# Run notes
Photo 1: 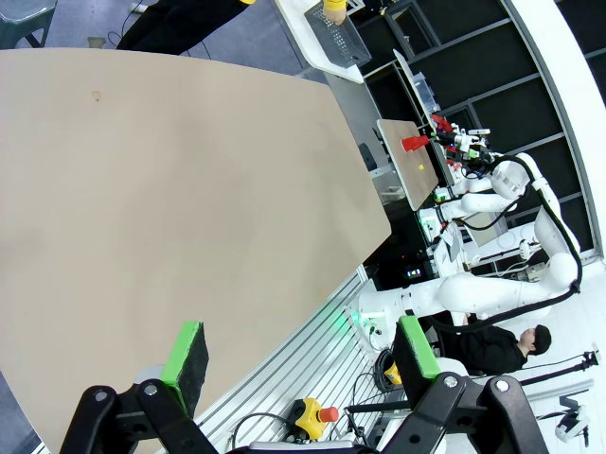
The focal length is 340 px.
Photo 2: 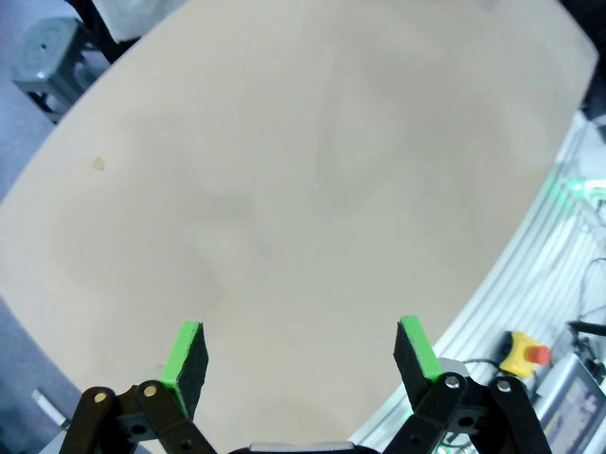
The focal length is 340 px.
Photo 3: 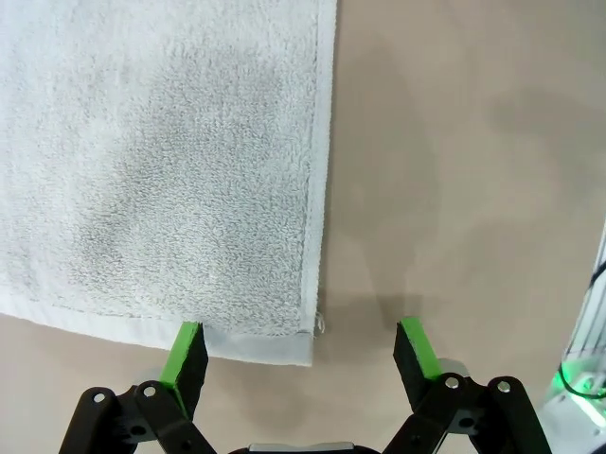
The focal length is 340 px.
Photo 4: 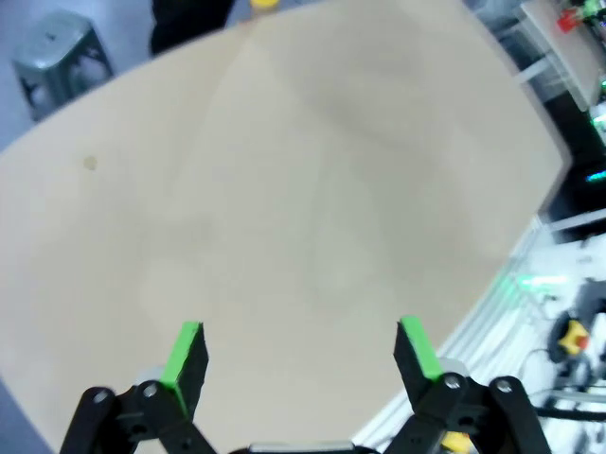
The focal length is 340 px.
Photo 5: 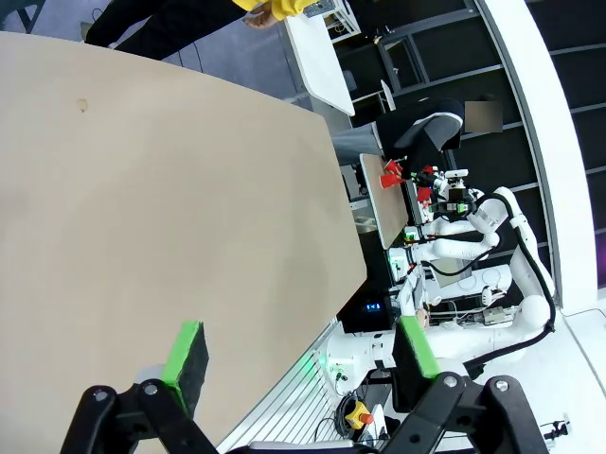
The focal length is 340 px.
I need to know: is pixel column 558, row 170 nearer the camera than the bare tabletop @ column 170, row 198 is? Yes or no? No
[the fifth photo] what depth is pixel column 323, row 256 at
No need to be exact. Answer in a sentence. The range from the camera to pixel column 323, row 256 is 35 inches.
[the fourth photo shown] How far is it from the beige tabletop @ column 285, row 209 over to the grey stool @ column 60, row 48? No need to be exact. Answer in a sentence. The distance from the beige tabletop @ column 285, row 209 to the grey stool @ column 60, row 48 is 39 inches.
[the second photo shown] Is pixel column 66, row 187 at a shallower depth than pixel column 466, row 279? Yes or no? Yes
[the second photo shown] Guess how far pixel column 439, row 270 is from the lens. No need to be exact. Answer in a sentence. Measured from the camera, pixel column 439, row 270 is 17 inches away.
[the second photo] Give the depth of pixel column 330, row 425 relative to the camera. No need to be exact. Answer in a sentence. The distance between the lens and pixel column 330, row 425 is 16 inches.
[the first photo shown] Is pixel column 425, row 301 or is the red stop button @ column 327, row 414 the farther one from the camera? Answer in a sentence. Of pixel column 425, row 301 and the red stop button @ column 327, row 414, the one farther from the camera is pixel column 425, row 301.
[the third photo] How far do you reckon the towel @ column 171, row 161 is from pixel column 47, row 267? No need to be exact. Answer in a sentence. The direct distance between the towel @ column 171, row 161 and pixel column 47, row 267 works out to 4 inches.
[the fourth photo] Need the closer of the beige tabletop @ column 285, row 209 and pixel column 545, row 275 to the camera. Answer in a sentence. The nearer to the camera, of the beige tabletop @ column 285, row 209 and pixel column 545, row 275, is the beige tabletop @ column 285, row 209.
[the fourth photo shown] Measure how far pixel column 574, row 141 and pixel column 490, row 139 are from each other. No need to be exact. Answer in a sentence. The distance of pixel column 574, row 141 from pixel column 490, row 139 is about 56 inches.
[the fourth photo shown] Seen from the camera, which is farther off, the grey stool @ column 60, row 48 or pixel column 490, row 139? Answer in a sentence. Of the grey stool @ column 60, row 48 and pixel column 490, row 139, the one with the larger depth is the grey stool @ column 60, row 48.
